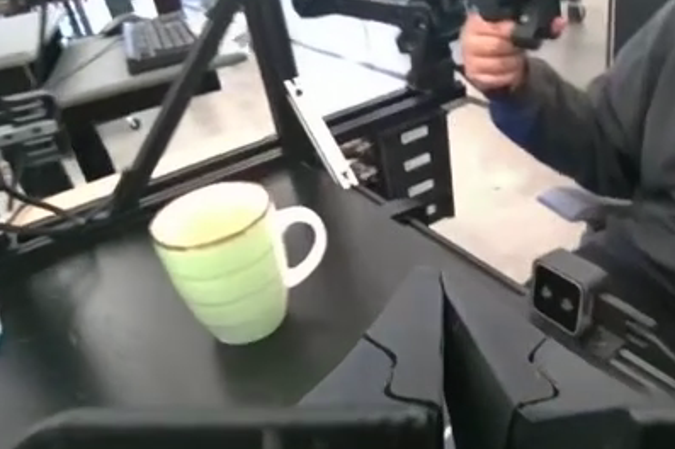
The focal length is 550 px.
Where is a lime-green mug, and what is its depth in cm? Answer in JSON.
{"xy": [220, 228], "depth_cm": 39.0}
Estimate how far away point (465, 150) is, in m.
2.670
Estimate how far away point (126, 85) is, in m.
0.949
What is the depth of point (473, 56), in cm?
71.7
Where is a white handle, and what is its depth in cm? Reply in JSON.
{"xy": [294, 215], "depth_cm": 41.8}
